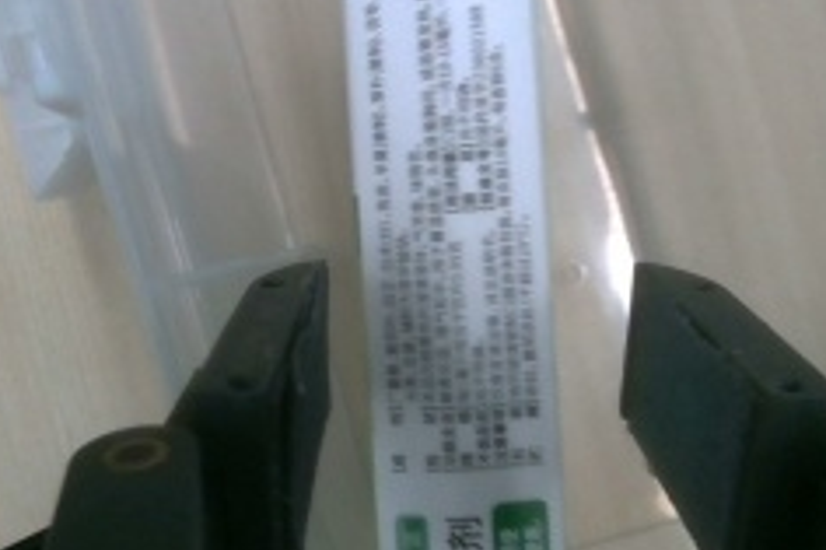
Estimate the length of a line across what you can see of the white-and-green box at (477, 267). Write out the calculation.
True span ≈ 2.6 cm
Endpoints: (364, 275), (546, 263)
Apparent span = √((546 - 364)² + (275 - 263)²) = 182 px
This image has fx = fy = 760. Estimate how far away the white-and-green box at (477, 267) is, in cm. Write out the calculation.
Distance from the camera = focal length · true span / apparent span = 760 · 2.6 / 182 = 10.9 cm
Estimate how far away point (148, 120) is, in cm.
20.2
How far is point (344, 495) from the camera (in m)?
0.207
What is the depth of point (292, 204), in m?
0.203
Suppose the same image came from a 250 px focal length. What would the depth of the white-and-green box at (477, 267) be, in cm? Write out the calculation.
Distance from the camera = focal length · true span / apparent span = 250 · 2.6 / 182 = 3.6 cm
